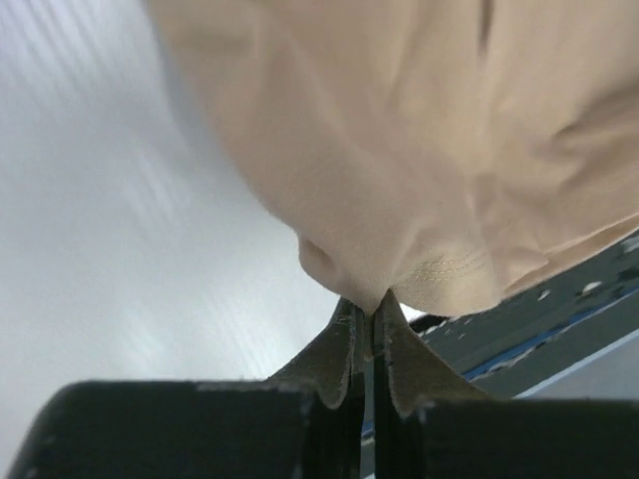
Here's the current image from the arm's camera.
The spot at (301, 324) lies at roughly 226 millimetres from the camera.
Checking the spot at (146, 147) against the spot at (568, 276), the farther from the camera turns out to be the spot at (568, 276).
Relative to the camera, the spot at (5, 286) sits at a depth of 173 millimetres.
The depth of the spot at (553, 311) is 288 millimetres.
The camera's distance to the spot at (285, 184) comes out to 153 millimetres.
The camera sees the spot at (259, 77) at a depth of 150 millimetres.
